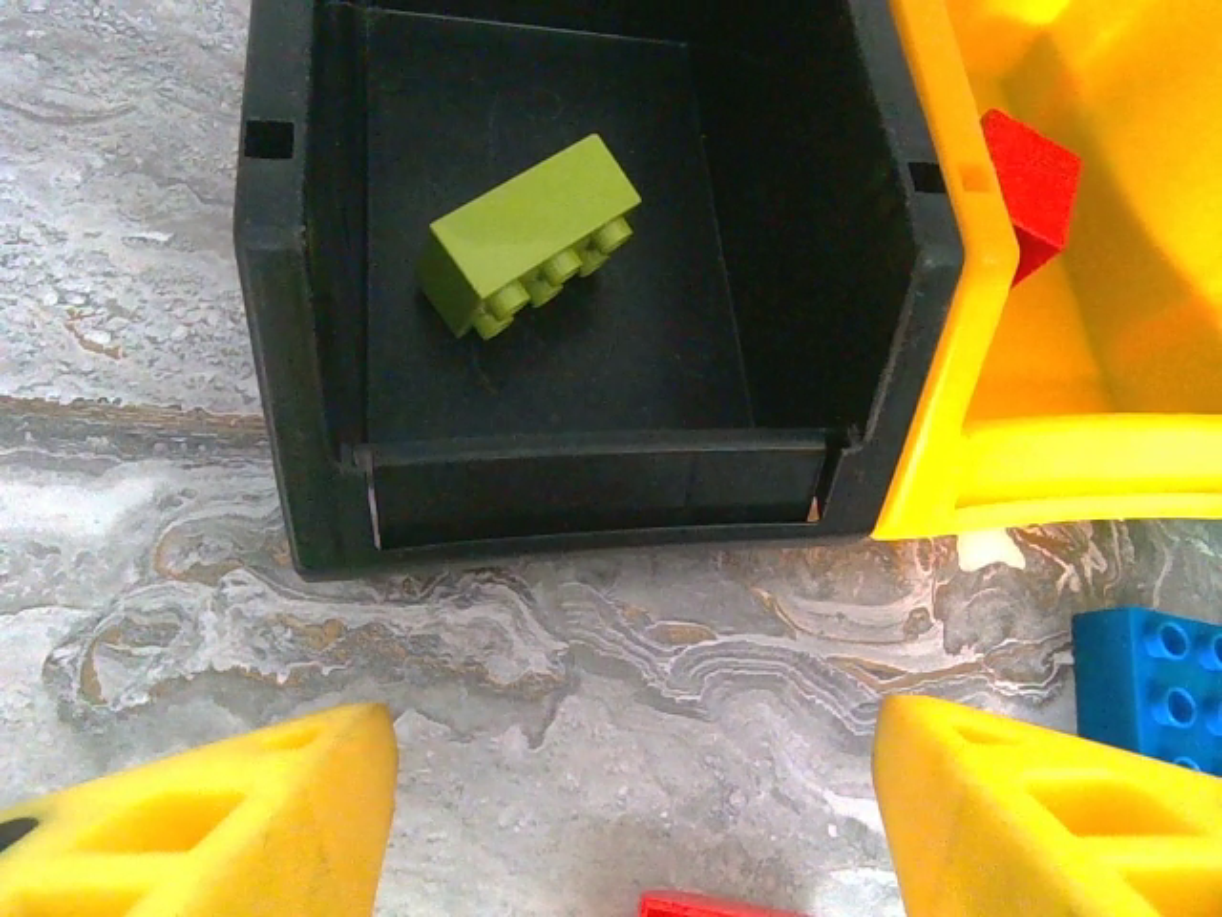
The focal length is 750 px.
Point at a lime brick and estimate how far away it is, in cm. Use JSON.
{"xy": [529, 234], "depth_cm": 16.6}
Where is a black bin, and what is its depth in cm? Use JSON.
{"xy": [306, 383], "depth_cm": 11.6}
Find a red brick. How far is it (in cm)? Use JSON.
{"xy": [1030, 182], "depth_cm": 20.8}
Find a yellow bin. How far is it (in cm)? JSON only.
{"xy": [955, 383], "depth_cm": 14.6}
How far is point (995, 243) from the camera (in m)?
0.134
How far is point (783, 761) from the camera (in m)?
0.177
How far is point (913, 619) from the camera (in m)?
0.197
